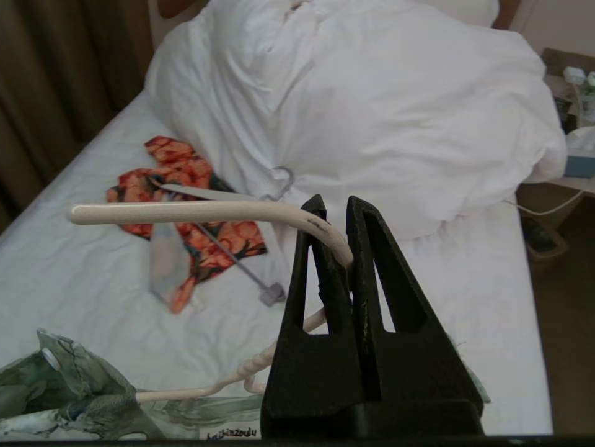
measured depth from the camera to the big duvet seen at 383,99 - 83.0 cm.
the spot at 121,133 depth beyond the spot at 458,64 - 26.1 cm.
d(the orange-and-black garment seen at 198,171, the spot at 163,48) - 43.2 cm.
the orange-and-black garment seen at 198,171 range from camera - 99.5 cm.
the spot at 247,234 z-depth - 91.6 cm.
